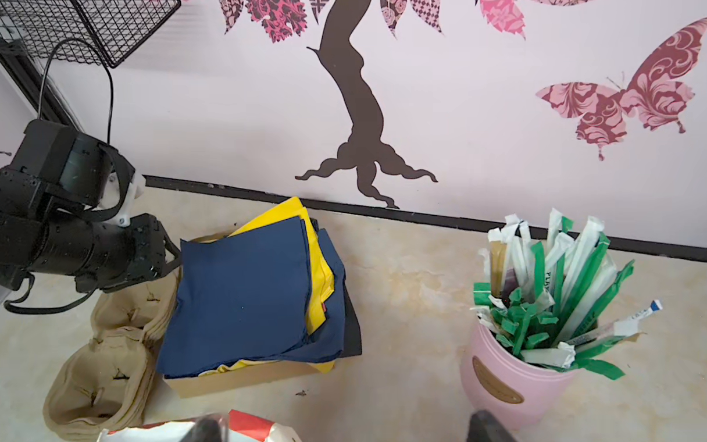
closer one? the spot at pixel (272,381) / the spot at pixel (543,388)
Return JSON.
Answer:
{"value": "spot at pixel (543,388)"}
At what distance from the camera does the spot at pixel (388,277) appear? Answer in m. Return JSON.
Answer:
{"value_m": 0.599}
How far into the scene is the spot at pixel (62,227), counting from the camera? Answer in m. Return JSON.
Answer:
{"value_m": 0.349}
